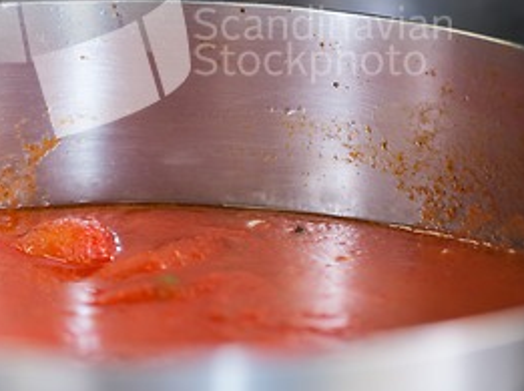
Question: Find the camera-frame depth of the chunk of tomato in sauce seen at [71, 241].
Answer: 1.3 meters

